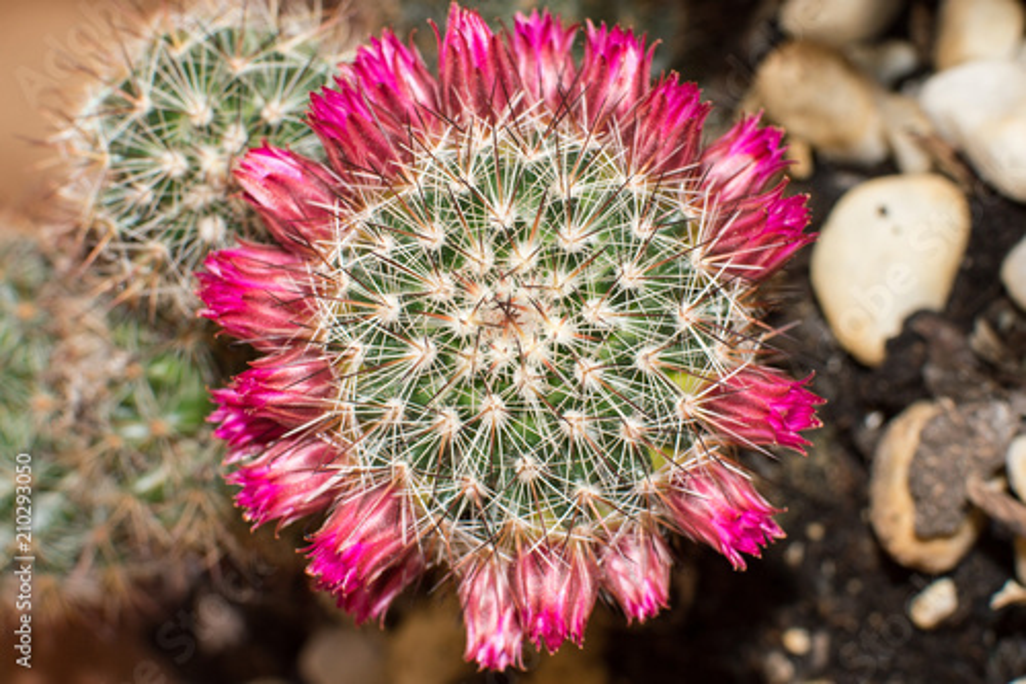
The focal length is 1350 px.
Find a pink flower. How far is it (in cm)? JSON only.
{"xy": [366, 551], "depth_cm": 15.6}
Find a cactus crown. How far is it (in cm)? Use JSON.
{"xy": [522, 331], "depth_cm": 15.2}
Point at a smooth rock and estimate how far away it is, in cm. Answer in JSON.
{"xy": [889, 257], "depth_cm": 20.1}
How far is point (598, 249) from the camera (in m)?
0.156
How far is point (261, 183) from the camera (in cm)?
16.0
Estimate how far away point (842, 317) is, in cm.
20.6
